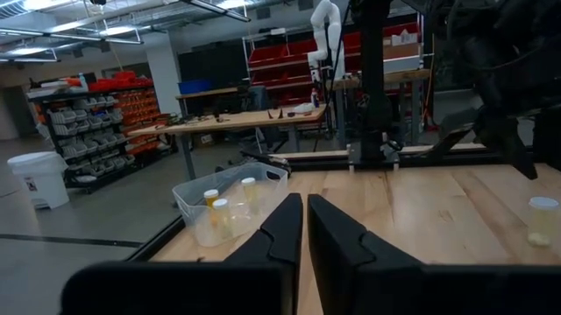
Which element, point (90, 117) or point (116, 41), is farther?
point (116, 41)

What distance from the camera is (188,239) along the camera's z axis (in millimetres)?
509

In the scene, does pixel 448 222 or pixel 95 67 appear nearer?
pixel 448 222

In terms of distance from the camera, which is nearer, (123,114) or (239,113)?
(239,113)

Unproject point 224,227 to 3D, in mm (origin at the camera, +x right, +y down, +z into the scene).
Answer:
(-99, 116, 485)

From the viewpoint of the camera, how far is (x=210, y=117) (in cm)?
251.0

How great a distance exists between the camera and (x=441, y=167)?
2.263 ft

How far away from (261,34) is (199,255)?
3492 millimetres

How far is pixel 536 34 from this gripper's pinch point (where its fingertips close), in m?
0.405

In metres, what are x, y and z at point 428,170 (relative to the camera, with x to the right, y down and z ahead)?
(0.354, 0.025, 0.688)

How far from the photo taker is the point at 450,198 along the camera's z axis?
0.538m

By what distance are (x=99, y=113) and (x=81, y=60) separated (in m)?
2.250

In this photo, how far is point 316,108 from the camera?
7.477 ft

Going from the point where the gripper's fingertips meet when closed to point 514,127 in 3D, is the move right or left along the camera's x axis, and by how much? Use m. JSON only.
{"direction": "right", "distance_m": 0.276}

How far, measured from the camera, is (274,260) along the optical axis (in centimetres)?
6.0

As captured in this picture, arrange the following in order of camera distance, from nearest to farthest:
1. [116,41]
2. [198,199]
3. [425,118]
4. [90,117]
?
[198,199] → [90,117] → [425,118] → [116,41]

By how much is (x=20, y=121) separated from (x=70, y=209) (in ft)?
10.205

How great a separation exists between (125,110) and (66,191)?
1.070 m

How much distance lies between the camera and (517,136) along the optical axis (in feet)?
1.138

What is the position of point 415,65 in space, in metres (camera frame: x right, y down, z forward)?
(0.923, -0.658, 1.954)

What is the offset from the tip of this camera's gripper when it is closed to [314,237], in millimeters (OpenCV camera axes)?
(0, 6, -18)

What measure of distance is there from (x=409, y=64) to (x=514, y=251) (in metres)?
1.851

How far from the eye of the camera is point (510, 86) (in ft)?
1.151

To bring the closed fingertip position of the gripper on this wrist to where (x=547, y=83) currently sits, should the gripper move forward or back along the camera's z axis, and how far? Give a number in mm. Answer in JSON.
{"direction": "forward", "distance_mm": 208}

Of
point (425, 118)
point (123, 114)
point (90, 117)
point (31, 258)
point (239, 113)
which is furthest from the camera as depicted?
point (425, 118)

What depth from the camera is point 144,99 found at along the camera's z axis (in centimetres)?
350.5

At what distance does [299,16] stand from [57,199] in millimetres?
4054
